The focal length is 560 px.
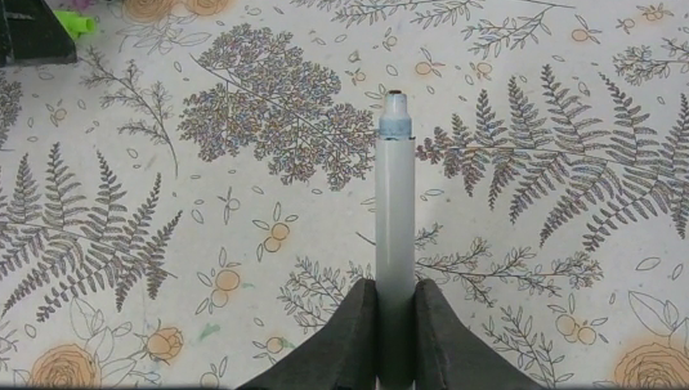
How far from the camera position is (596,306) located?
0.814 feet

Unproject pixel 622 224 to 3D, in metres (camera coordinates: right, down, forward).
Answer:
(0.136, 0.014, 0.259)

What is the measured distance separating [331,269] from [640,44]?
205mm

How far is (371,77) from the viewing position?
1.042 feet

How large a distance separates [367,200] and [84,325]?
16.2 cm

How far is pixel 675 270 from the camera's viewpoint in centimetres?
24.6

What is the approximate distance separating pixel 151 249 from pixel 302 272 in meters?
0.09

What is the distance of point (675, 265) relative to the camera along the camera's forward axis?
9.71 inches

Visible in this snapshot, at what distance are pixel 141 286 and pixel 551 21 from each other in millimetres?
266

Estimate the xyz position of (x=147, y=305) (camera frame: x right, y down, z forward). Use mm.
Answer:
(-101, 58, 297)

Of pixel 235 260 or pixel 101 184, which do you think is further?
pixel 101 184

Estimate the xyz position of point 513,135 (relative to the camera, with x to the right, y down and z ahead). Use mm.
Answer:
(89, -31, 287)

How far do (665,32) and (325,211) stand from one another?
0.21m

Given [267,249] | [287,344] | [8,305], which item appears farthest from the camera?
[8,305]

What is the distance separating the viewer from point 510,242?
26.8 cm

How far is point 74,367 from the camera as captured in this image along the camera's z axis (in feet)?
0.96

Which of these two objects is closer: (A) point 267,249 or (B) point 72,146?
(A) point 267,249

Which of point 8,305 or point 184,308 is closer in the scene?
point 184,308

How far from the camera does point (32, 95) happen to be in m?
0.36

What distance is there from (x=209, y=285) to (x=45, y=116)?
0.16 meters

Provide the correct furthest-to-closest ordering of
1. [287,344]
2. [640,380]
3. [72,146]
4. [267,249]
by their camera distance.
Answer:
[72,146] → [267,249] → [287,344] → [640,380]

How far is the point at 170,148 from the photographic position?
0.33m

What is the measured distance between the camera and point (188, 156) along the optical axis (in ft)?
1.06
